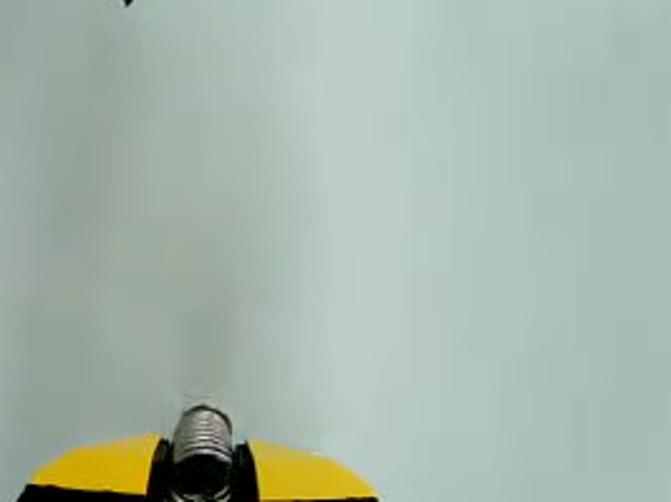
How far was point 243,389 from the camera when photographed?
0.538 feet

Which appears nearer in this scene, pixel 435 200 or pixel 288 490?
pixel 288 490

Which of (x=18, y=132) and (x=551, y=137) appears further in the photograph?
(x=551, y=137)

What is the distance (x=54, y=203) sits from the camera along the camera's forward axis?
0.524 ft

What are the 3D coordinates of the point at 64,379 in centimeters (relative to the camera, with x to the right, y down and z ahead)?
(-8.4, 4.4, 15.2)

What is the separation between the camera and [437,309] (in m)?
0.181

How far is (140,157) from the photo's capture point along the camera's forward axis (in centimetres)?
16.8

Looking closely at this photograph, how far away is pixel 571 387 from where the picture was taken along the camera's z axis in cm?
18.8

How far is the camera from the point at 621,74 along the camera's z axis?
0.716 ft

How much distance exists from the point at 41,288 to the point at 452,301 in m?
0.138

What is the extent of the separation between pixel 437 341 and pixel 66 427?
0.125m

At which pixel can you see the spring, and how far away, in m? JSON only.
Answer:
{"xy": [203, 455], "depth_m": 0.102}

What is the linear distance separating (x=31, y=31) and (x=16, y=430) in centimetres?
14.8

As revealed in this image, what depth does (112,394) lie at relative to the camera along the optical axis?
0.155 meters

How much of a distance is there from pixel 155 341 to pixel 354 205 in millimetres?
79

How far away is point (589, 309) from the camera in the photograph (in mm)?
194

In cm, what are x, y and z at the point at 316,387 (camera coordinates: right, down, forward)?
(-0.5, 4.4, 16.9)

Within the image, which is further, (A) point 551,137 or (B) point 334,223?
(A) point 551,137
